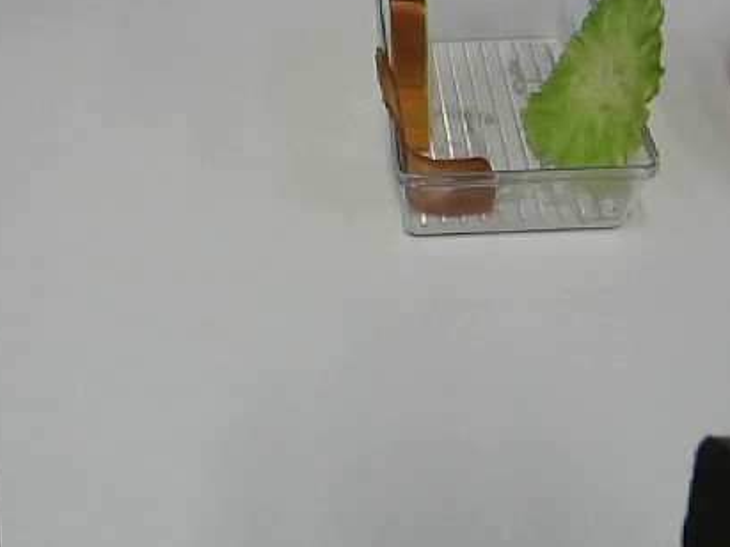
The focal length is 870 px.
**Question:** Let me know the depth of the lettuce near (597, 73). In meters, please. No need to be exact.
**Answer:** 0.52 m from the camera.

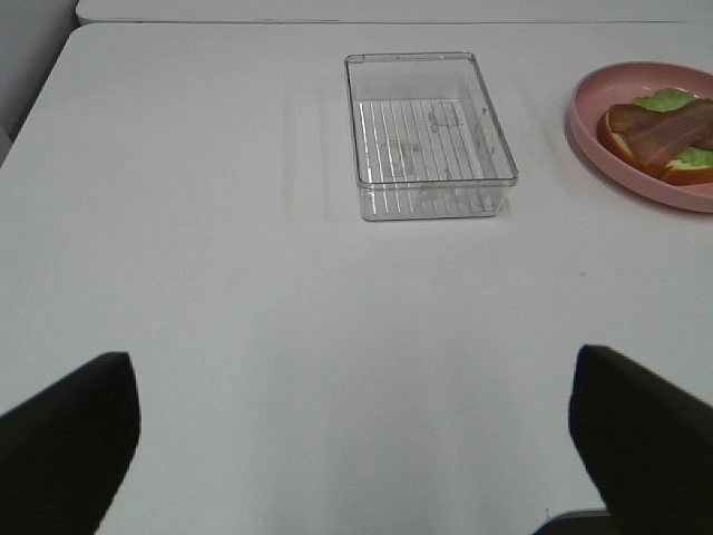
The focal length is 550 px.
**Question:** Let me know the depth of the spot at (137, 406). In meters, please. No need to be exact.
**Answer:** 0.12 m from the camera.

